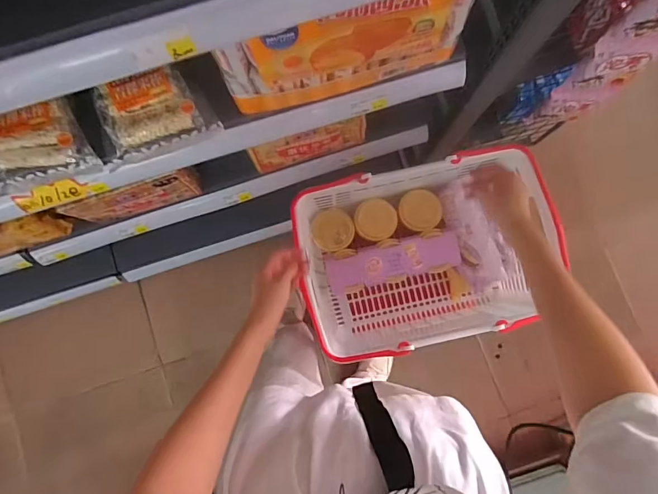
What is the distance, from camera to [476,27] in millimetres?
711

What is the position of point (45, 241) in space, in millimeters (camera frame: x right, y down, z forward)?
(-574, -11, 860)

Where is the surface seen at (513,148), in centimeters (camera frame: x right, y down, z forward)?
(31.7, -16.9, 73.0)

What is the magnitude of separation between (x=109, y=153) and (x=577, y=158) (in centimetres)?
140.2

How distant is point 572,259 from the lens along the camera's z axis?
1.430 m

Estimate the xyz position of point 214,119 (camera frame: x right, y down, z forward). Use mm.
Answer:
(-166, -184, 614)

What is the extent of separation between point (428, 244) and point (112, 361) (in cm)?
103.8

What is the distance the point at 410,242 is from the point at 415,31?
1.208 ft

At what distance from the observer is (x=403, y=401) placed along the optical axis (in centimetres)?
58.0

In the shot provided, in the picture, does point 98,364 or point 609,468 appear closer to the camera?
point 609,468

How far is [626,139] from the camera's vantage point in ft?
4.429

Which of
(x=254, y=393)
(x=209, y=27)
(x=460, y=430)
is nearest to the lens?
(x=209, y=27)

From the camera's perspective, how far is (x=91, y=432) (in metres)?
1.260

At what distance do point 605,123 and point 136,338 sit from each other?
1618mm

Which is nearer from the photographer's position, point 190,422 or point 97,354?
point 190,422

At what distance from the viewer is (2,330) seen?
1.223m

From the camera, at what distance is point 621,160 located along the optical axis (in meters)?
1.367

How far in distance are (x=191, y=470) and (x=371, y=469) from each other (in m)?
0.171

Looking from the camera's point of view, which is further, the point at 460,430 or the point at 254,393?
the point at 254,393

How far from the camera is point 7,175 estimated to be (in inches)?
22.79

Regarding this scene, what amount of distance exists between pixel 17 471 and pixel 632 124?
2.147m

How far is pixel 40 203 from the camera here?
0.627 m

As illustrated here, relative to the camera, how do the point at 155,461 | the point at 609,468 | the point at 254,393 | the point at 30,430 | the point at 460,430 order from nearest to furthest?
1. the point at 609,468
2. the point at 155,461
3. the point at 460,430
4. the point at 254,393
5. the point at 30,430
